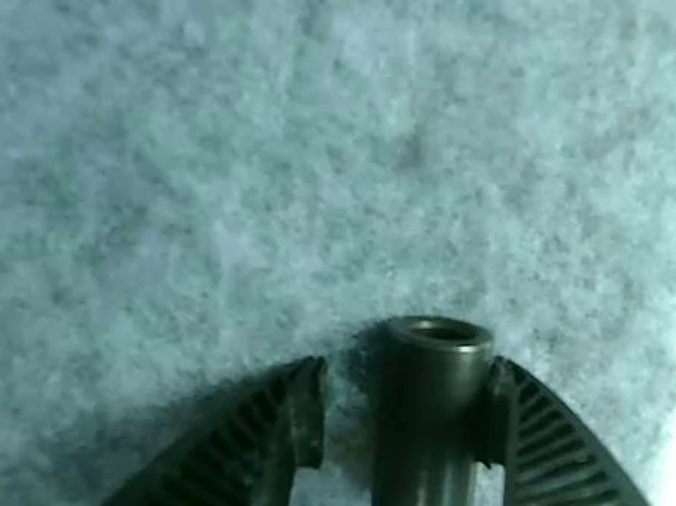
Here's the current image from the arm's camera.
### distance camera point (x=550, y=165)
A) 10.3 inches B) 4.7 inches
B) 4.7 inches

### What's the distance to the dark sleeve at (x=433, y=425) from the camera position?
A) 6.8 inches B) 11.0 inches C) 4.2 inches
C) 4.2 inches

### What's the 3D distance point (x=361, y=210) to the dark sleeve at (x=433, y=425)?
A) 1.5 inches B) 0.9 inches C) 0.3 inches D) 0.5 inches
A) 1.5 inches

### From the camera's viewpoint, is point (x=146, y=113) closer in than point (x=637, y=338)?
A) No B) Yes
B) Yes

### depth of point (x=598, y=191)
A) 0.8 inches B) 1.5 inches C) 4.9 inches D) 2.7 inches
C) 4.9 inches

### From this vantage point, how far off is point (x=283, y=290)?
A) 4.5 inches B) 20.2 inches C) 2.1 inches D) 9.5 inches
A) 4.5 inches

